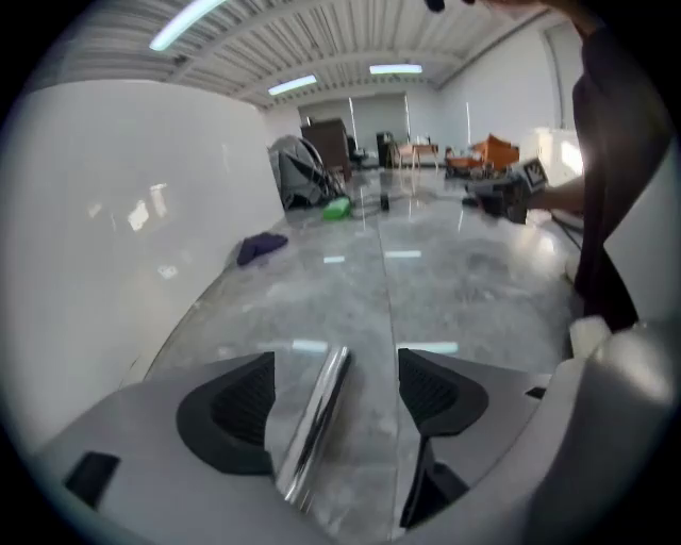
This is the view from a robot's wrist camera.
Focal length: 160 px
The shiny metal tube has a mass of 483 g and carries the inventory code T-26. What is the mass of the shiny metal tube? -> The shiny metal tube has a mass of 483 g.
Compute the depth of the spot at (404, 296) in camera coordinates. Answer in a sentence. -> The z-distance from the camera to the spot at (404, 296) is 243 mm.
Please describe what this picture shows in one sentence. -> A two-fingered gripper is positioned around a shiny metal tube on a glossy grey floor in a large room, with a purple item, a bright green item and some furniture further away.
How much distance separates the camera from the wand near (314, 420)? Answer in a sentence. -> The range from the camera to the wand near (314, 420) is 122 mm.
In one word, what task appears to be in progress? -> Grasping
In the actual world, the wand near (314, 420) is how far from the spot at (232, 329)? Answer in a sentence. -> As the crow flies, the wand near (314, 420) to the spot at (232, 329) is 202 mm.
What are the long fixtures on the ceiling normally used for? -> Lighting a room
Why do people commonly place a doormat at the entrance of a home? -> A doormat allows people to wipe dirt and moisture from their shoes before entering.
